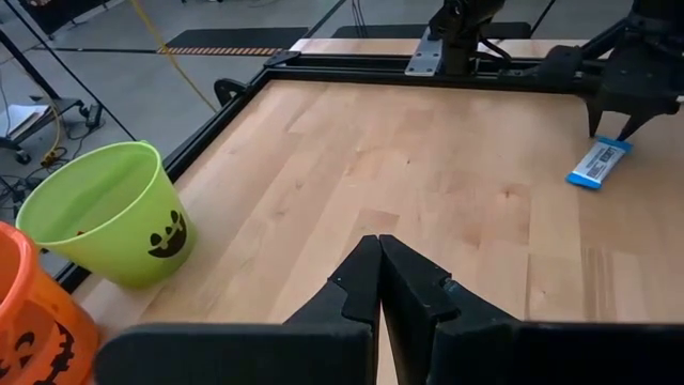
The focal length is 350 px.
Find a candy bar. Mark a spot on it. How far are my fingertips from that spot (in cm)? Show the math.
Where the fingertips would meet: at (376, 256), depth ≈ 11.0 cm
Candy bar: at (599, 164), depth ≈ 40.0 cm
Ahead = object depth - fingertip depth = 40.0 - 11.0 = 29.0 cm
Right of the fingertips ≈ 28.7 cm
Down from the fingertips ≈ -5.6 cm
Distance = sqrt(ahead^2 + right^2 + down^2) = sqrt(29.0^2 + 28.7^2 + (-5.6)^2) = 41.2 cm
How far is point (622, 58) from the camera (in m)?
0.363
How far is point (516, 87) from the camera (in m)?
0.539
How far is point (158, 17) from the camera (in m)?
4.181
